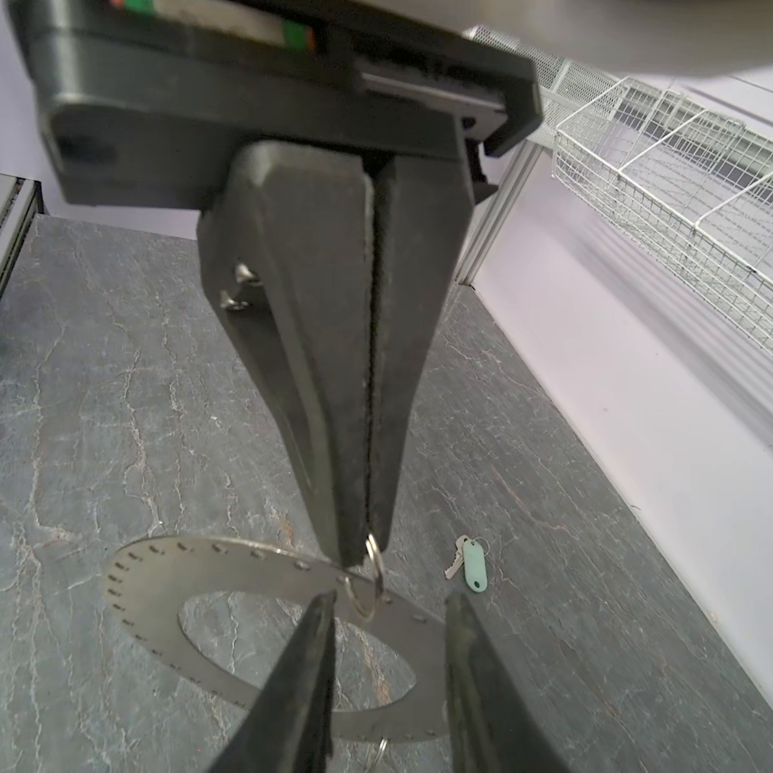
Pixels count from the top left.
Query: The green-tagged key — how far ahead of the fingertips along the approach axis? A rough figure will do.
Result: About 25cm, forward only.
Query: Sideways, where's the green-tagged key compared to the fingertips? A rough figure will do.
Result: It's 9cm to the right.
